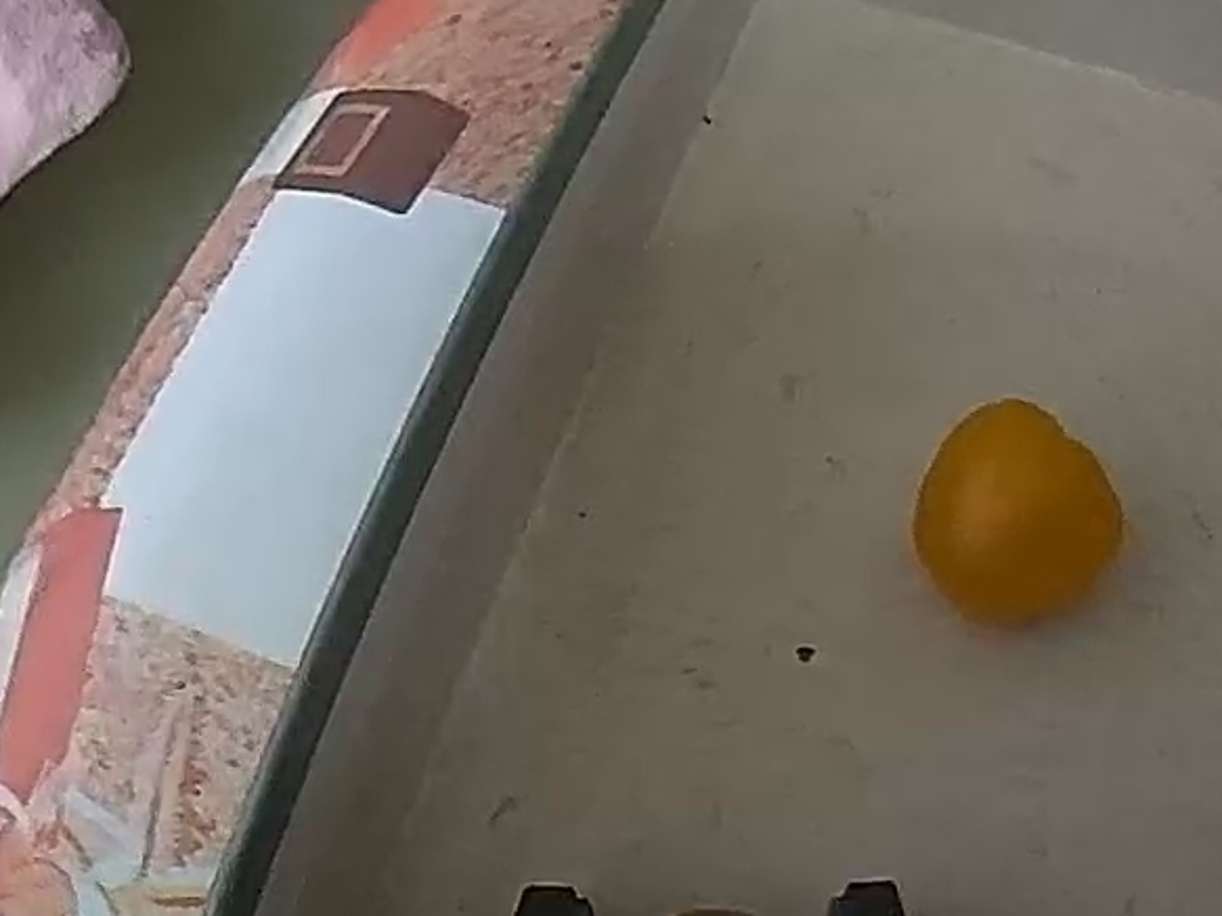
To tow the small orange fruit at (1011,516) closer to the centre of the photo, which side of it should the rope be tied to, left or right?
left

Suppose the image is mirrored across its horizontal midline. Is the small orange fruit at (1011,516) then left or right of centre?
right

